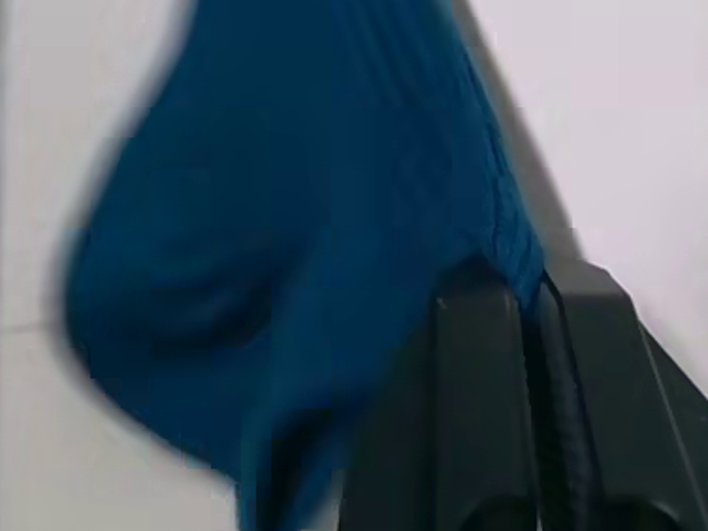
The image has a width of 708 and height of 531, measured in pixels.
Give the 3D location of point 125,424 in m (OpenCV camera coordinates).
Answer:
(-0.040, 0.028, 0.142)

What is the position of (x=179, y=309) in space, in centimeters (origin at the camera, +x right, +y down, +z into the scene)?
(-3.2, 0.8, 14.4)

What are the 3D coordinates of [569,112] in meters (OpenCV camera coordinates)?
(0.036, -0.026, 0.119)

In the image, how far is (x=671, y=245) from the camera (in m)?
0.11

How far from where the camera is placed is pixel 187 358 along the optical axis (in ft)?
0.46

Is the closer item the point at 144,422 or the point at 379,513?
the point at 379,513

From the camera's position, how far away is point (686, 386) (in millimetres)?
67

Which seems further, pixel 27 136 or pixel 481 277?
pixel 27 136

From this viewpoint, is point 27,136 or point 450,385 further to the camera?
point 27,136

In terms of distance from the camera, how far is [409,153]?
12.3 centimetres

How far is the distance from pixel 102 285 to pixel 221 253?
26mm

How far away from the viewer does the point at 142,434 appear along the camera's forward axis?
0.14 meters

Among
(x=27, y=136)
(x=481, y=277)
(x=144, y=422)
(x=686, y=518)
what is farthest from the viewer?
(x=27, y=136)

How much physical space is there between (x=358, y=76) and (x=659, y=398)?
9.0 centimetres

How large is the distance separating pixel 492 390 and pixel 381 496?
0.50 inches

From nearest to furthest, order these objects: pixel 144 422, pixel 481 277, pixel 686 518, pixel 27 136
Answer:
pixel 686 518, pixel 481 277, pixel 144 422, pixel 27 136

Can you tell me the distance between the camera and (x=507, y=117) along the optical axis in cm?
12.4

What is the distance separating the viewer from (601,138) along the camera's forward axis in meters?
0.12

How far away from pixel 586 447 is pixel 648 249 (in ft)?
0.19

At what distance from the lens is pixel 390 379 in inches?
2.80

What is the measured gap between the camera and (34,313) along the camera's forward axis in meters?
0.16

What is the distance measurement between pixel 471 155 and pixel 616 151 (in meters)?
0.03

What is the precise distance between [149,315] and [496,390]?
0.10 metres
